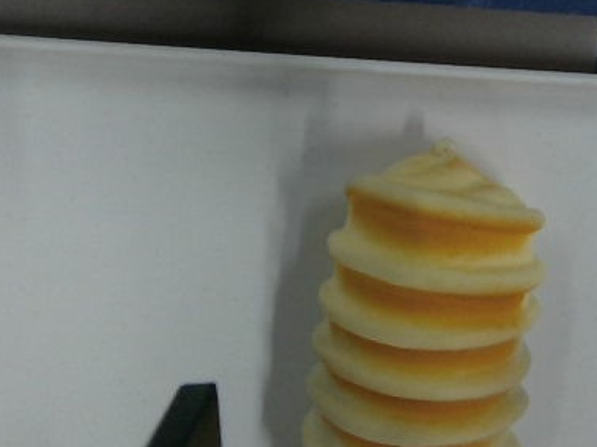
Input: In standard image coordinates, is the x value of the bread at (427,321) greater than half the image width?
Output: Yes.
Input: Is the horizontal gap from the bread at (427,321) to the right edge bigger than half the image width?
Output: No.
